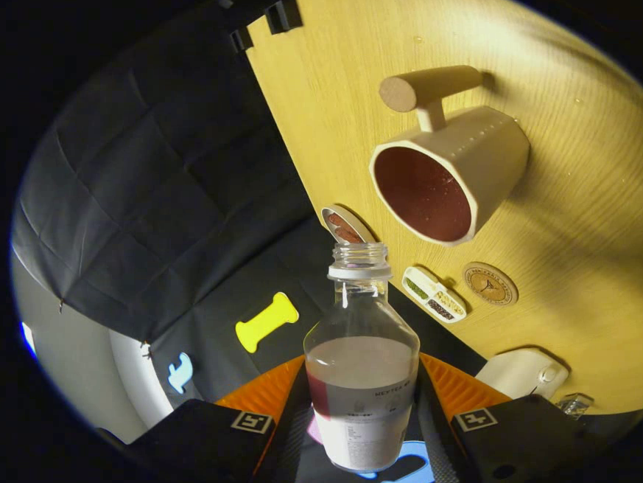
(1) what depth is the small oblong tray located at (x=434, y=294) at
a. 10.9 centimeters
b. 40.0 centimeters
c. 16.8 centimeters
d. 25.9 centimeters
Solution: b
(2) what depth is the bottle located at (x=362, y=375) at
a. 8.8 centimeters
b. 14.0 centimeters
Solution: a
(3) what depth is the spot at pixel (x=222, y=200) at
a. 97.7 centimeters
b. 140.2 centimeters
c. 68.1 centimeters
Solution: a
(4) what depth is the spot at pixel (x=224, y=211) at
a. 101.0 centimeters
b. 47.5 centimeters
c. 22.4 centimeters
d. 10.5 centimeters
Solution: a
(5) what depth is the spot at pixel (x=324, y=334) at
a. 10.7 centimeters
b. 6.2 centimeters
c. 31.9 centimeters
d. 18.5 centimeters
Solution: a
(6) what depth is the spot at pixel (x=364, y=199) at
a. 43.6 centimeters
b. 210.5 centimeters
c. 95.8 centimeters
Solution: a
